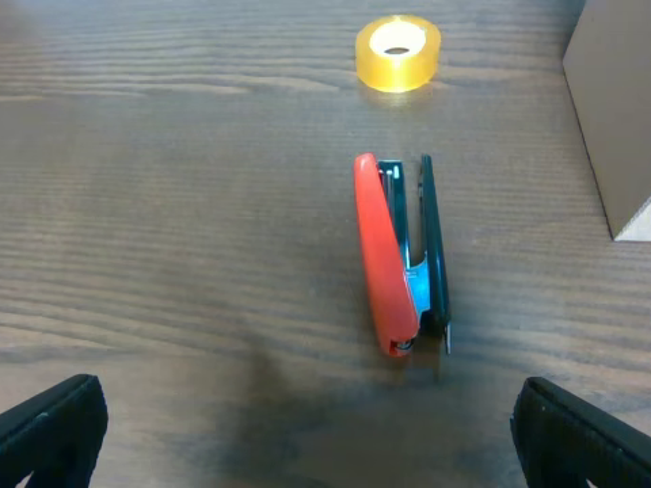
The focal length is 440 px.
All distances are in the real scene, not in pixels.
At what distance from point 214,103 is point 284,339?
17.5 cm

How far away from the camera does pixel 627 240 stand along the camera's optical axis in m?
0.211

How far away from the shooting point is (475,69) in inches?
11.23

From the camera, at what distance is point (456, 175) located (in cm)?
24.1

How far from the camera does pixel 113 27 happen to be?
0.357 meters

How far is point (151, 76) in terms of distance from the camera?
315 mm

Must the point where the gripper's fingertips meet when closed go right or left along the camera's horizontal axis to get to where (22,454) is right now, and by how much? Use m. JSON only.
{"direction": "left", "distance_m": 0.045}

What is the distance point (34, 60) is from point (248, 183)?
0.241m

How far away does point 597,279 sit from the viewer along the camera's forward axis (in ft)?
0.663

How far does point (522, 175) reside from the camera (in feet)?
0.777

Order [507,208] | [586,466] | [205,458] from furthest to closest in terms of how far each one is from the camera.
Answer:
1. [507,208]
2. [205,458]
3. [586,466]

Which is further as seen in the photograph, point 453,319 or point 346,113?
point 346,113

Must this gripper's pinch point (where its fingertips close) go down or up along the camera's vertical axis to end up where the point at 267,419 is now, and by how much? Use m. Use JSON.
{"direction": "down", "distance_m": 0.039}

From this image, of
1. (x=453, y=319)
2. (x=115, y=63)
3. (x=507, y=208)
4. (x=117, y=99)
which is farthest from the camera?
(x=115, y=63)

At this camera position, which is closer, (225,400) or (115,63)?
(225,400)

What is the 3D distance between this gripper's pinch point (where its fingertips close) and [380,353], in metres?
0.103

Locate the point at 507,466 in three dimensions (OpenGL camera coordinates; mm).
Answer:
(68, -83, -166)

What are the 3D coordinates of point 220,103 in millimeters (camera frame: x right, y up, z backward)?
(-71, 94, -292)

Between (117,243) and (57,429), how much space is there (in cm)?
17.4

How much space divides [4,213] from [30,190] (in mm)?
20

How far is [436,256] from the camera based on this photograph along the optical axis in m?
0.193

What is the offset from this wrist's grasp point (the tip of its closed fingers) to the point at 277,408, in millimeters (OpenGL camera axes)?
(-15, -35, -89)

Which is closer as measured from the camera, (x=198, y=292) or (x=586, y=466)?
(x=586, y=466)

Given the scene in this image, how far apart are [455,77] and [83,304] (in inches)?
10.02

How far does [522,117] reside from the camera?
0.259 metres

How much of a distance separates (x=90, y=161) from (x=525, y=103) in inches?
10.64

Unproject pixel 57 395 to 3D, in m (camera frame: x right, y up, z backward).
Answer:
(-0.051, -0.029, -0.081)
